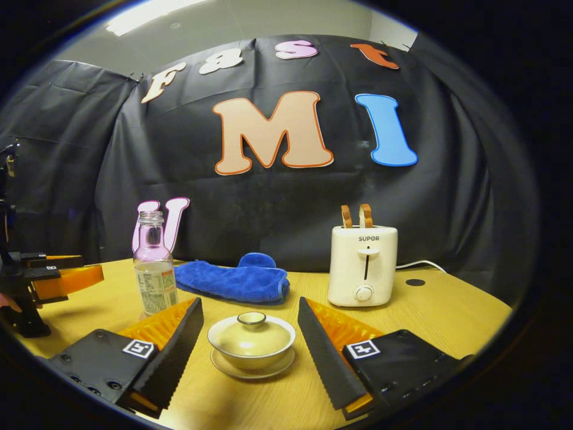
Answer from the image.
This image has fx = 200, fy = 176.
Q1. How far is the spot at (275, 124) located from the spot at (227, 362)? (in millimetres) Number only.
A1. 685

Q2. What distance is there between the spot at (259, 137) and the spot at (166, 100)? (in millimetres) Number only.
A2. 659

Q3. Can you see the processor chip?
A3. no

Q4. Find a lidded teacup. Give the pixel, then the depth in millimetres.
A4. (251, 341), 145mm

